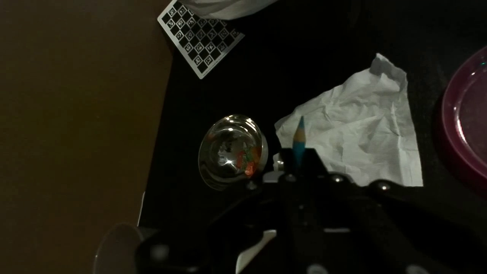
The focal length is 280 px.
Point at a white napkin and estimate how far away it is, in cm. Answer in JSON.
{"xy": [359, 128], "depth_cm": 37.6}
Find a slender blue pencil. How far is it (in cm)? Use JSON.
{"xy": [298, 149], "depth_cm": 16.6}
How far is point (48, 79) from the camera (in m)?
0.446
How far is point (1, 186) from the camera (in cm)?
39.2
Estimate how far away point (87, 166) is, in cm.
49.6
